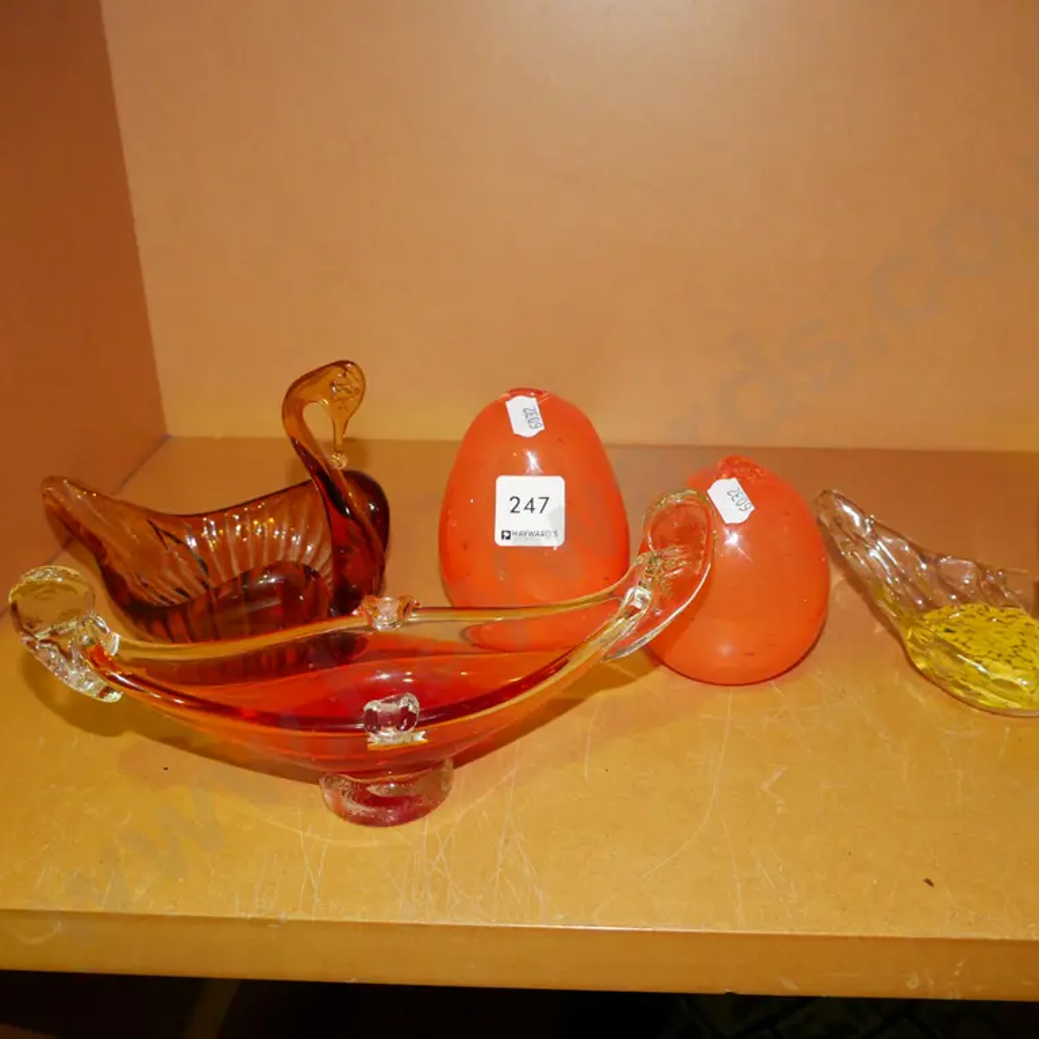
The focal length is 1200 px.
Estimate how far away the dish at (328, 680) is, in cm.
52.4
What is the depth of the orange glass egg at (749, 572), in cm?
62.5
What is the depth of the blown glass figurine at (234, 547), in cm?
64.3
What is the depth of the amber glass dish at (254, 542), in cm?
64.3
